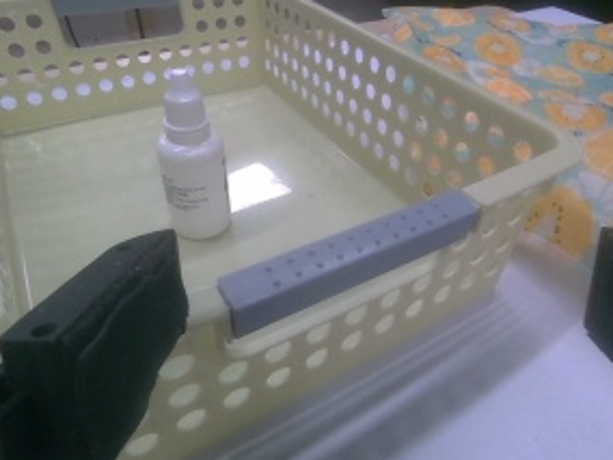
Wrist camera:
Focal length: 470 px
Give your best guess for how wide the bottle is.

About 29 mm

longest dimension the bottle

About 82 mm

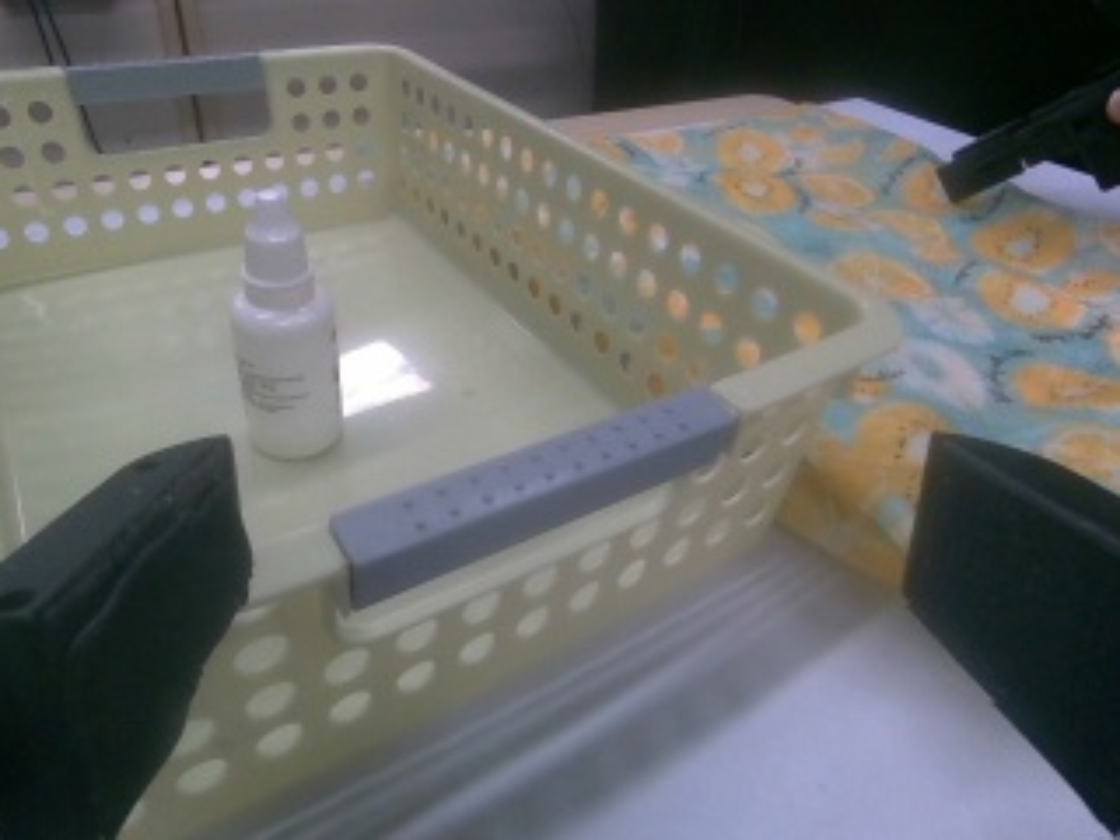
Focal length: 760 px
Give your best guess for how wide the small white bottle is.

About 29 mm

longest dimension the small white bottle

About 83 mm

